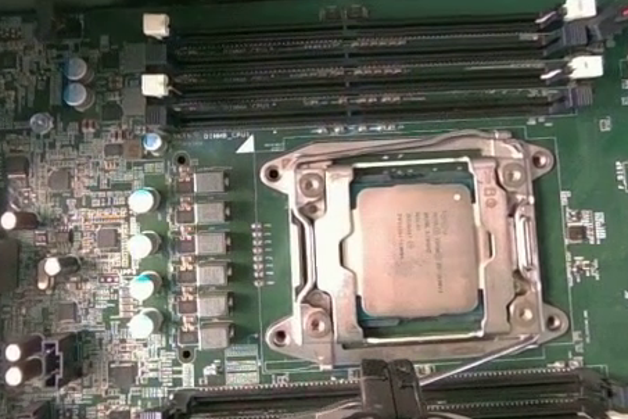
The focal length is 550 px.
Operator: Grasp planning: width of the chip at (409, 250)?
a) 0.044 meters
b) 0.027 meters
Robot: a
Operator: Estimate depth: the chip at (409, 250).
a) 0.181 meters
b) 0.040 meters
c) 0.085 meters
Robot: a
